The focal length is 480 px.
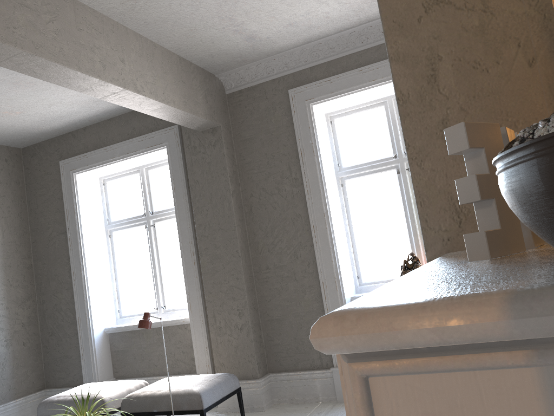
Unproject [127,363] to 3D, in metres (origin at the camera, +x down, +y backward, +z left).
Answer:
(1.82, -5.62, 1.99)

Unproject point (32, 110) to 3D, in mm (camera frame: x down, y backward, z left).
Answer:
(-1017, -4991, 2760)

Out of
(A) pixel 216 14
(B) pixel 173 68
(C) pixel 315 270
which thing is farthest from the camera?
(C) pixel 315 270

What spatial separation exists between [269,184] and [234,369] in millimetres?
1822

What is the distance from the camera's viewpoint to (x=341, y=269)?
176 inches

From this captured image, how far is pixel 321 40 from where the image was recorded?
4448 millimetres

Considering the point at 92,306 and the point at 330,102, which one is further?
the point at 92,306

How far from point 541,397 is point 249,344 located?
4.54 meters

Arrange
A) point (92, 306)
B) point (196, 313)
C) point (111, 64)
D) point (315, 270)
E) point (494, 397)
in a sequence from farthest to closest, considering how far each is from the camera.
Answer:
point (92, 306) → point (196, 313) → point (315, 270) → point (111, 64) → point (494, 397)

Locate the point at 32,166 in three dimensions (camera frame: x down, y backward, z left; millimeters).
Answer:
(-529, -6050, 3346)

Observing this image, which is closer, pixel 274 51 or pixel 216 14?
pixel 216 14

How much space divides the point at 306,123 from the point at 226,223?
49.1 inches

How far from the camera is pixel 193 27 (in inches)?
153

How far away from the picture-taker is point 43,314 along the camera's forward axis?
588cm

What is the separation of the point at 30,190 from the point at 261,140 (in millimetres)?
3285

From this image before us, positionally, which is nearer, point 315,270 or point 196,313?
point 315,270

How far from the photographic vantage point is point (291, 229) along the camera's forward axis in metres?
4.65

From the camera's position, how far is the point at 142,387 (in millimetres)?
4487

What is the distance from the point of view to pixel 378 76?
4346 mm

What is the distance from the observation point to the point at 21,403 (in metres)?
5.47

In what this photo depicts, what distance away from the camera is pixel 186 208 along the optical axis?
5089 millimetres

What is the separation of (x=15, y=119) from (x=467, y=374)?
5.92 meters

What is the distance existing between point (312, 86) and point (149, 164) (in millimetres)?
2382
